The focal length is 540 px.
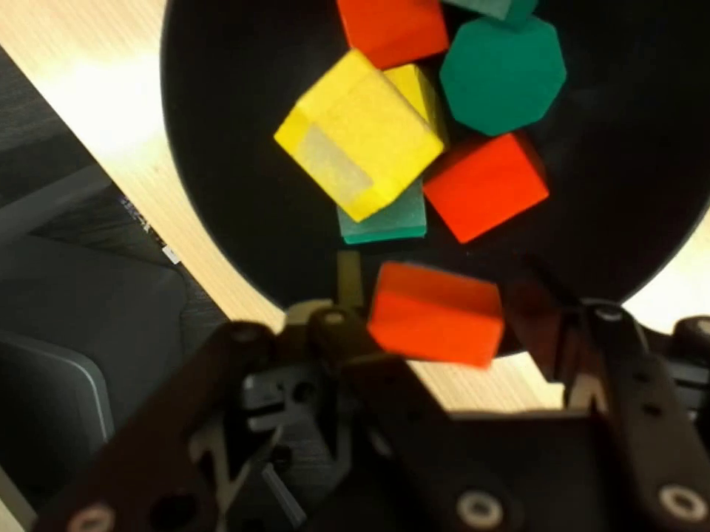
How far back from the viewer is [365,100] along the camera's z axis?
162 millimetres

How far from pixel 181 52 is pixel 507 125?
109mm

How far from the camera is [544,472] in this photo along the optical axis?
0.269 feet

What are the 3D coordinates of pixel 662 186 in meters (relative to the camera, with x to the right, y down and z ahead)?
(0.100, -0.026, 0.178)

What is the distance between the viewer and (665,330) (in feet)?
0.807

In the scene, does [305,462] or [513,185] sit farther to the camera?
[305,462]

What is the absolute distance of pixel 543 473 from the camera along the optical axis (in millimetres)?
82

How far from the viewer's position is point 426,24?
17.9 cm

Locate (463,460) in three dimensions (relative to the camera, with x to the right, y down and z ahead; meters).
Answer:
(0.015, 0.026, 0.073)

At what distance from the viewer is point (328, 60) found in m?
0.205

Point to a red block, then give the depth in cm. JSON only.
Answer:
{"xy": [437, 314], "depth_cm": 15.3}

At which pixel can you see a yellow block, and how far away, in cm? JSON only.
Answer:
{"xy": [359, 137], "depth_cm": 16.5}

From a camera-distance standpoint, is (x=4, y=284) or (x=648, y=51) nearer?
(x=648, y=51)

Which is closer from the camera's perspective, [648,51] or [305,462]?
[648,51]

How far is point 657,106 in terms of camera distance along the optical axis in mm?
179

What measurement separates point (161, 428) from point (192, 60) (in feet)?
0.434

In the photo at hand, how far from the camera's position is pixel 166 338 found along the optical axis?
4.341 feet

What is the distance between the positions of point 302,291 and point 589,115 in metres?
0.129

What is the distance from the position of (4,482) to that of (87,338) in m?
0.317
